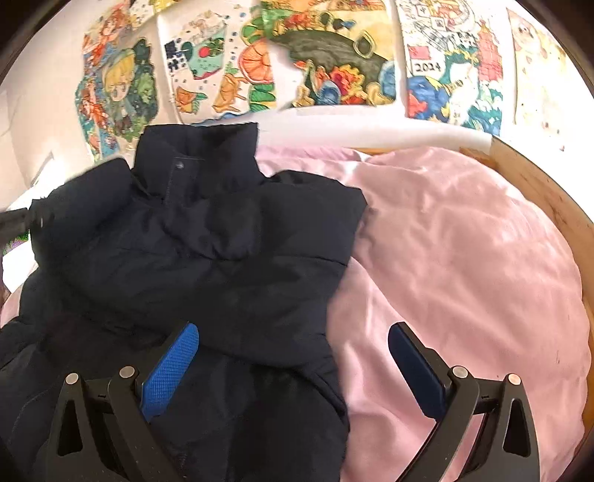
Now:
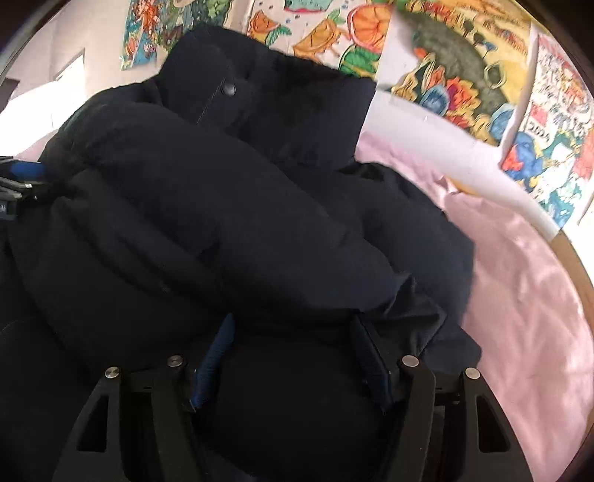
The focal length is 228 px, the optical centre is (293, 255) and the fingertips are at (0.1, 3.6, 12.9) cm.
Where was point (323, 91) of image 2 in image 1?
[227, 146]
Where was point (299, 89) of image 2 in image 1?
[215, 150]
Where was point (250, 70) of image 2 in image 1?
[187, 145]
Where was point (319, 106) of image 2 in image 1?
[227, 156]
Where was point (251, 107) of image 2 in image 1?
[194, 172]
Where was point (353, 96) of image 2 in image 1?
[244, 141]
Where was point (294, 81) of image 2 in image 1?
[214, 144]
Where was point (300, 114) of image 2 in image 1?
[220, 164]
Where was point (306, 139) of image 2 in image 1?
[227, 178]
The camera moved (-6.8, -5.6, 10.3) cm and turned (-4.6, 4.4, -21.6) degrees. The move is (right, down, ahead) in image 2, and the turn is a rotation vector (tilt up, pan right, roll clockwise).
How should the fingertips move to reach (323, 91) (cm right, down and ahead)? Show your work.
In image 1: (227, 146)
Lens distortion: too large to triangulate
Depth ≈ 16.6 cm
Right of the camera ≈ 2.8 cm
Down from the camera ≈ -15.0 cm
From the fingertips = (right, down, depth) − fingertips = (2.8, -15.0, 16.6) − (0.1, 3.6, 12.9) = (2.7, -18.6, 3.7) cm
Between the fingers? no
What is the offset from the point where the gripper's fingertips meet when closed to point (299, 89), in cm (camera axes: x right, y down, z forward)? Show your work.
In image 1: (215, 150)
Lens distortion: too large to triangulate
Depth ≈ 17.6 cm
Right of the camera ≈ 0.6 cm
Down from the camera ≈ -16.0 cm
From the fingertips = (right, down, depth) − fingertips = (0.6, -16.0, 17.6) − (0.1, 3.6, 12.9) = (0.5, -19.6, 4.7) cm
Between the fingers? no
